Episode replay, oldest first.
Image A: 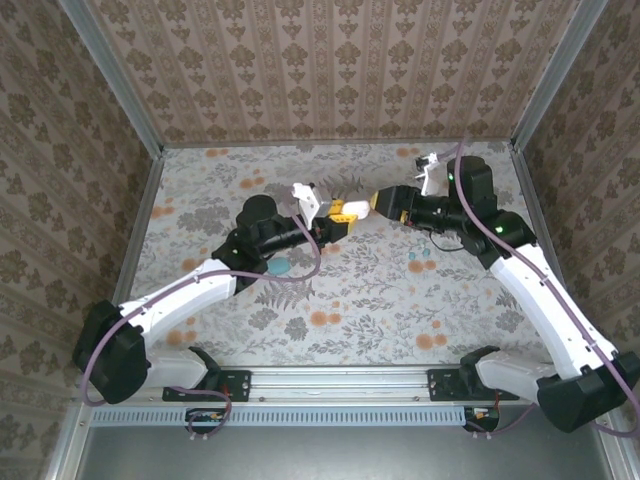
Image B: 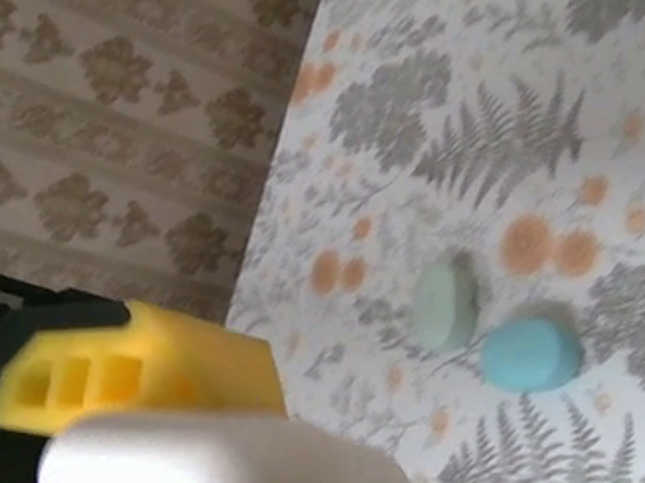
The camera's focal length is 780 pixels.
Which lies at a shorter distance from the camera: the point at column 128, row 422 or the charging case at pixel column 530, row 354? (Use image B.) The point at column 128, row 422.
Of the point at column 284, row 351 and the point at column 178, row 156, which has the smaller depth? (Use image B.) The point at column 284, row 351.
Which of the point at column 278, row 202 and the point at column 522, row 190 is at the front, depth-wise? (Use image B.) The point at column 522, row 190.
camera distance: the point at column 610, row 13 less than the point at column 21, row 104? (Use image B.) Yes.
